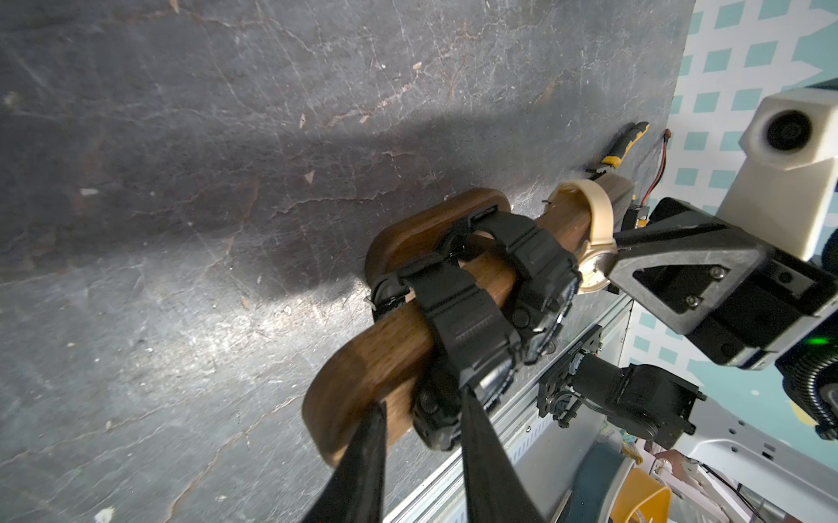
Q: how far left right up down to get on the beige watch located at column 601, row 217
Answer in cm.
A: Right: 10.7 centimetres; up: 2.7 centimetres
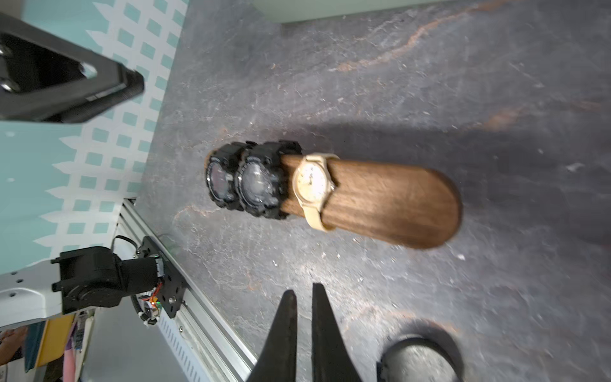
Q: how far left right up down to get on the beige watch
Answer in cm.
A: Right: 0.8 centimetres; up: 1.3 centimetres
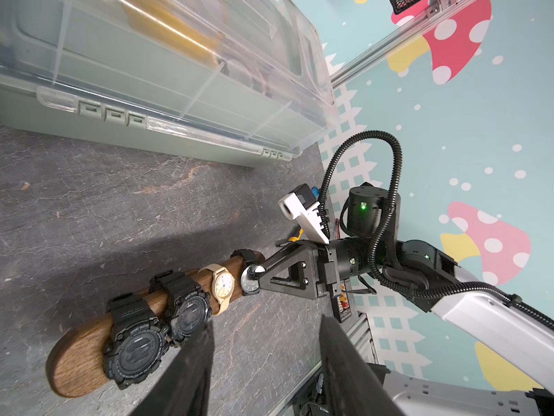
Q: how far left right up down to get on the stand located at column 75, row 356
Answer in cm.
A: Left: 15.3 centimetres; down: 9.9 centimetres
